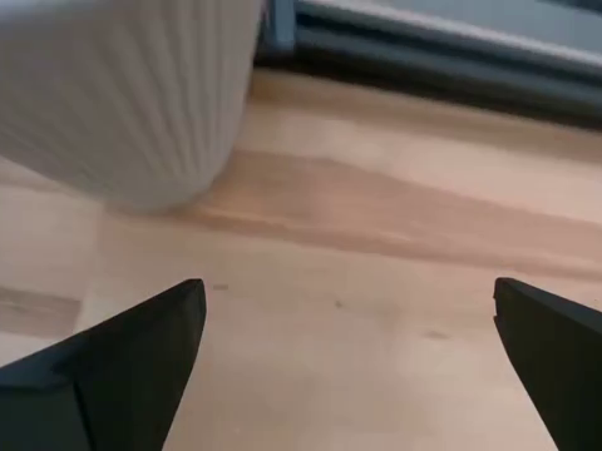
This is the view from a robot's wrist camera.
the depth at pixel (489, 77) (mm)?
156 mm.

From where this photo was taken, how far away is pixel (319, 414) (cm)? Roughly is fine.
13 cm.

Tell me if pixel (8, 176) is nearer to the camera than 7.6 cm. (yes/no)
No.

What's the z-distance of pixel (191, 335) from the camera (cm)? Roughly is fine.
10 cm.

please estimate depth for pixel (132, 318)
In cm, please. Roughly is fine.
8 cm.

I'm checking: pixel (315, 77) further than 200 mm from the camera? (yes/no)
No.

